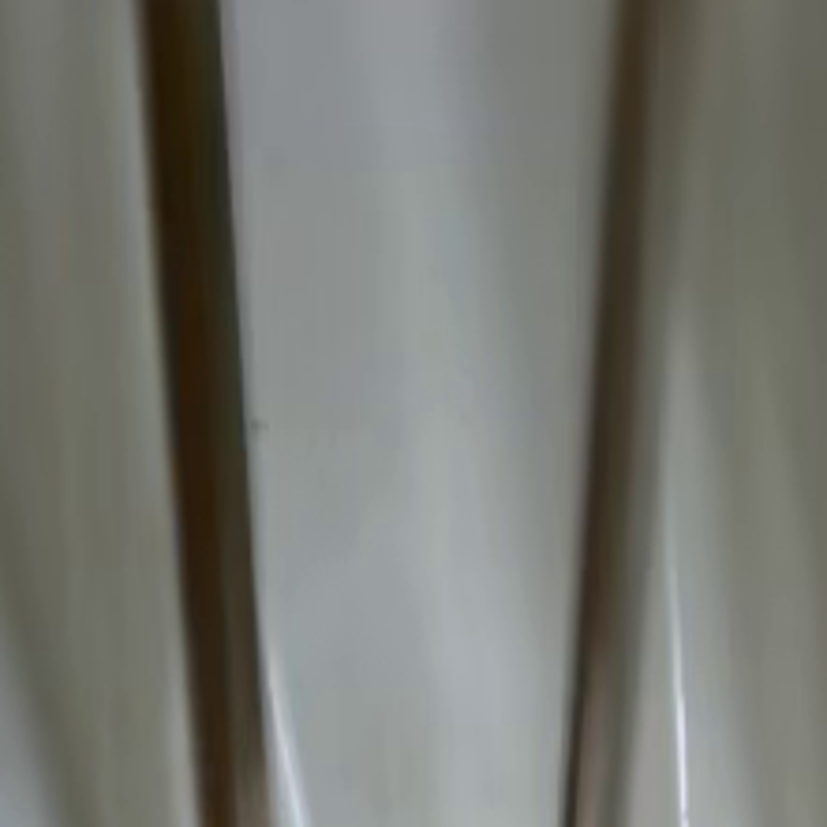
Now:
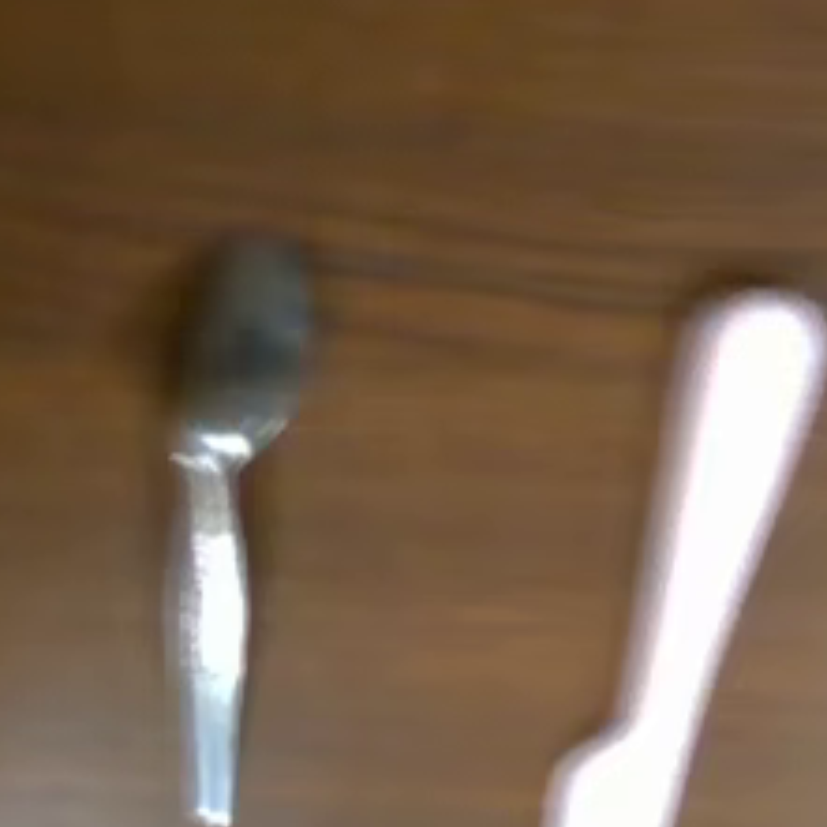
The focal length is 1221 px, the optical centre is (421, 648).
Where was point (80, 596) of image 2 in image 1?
out of view
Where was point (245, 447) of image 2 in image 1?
out of view
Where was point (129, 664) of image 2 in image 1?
out of view
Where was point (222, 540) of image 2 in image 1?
out of view
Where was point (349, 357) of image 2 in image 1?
out of view
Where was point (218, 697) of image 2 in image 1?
out of view
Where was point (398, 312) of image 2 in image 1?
out of view
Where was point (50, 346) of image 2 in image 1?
out of view
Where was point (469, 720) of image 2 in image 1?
out of view
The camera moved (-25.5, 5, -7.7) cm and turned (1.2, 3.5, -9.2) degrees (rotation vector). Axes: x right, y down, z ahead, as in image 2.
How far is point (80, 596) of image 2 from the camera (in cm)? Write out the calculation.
Match in image 1: out of view, so can't triangulate
Depth by eye ≈ 26.6 cm
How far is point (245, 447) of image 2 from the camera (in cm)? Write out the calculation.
Match in image 1: out of view, so can't triangulate
Depth by eye ≈ 25.0 cm
